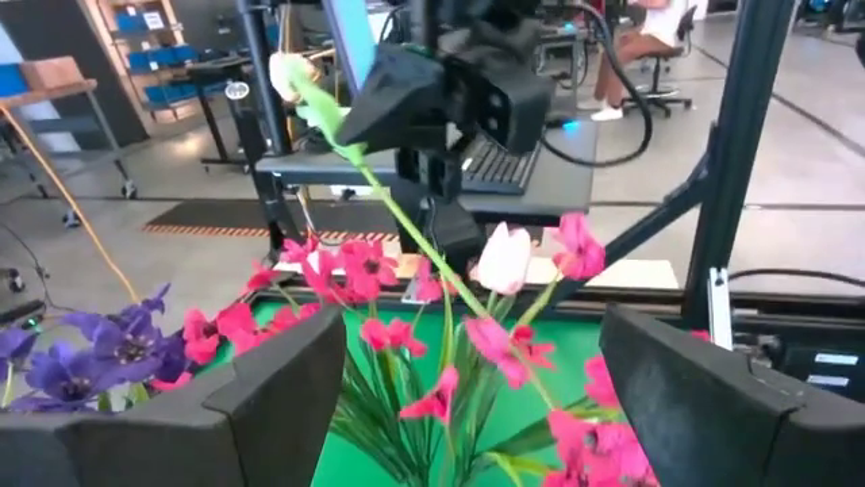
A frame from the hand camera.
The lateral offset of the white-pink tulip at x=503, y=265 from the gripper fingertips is 0.03 meters right.
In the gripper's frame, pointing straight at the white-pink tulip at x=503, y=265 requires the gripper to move down.
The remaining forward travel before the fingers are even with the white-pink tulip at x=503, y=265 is 0.17 meters.
